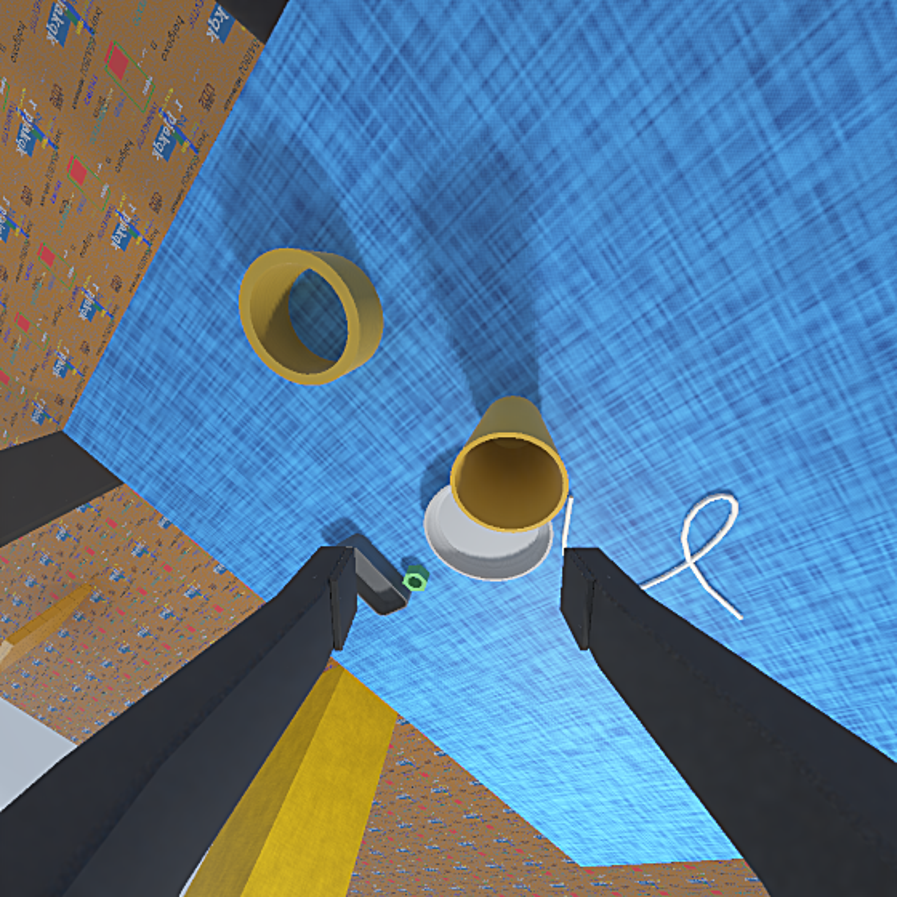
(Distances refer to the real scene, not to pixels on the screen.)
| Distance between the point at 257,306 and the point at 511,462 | 230 mm |
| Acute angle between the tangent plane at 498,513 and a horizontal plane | 84° |
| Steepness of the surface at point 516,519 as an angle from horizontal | 83° |
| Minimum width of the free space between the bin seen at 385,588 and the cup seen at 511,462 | 183 mm |
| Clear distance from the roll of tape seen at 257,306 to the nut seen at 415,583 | 225 mm |
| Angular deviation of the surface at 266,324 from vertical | 0° |
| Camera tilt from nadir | 28° |
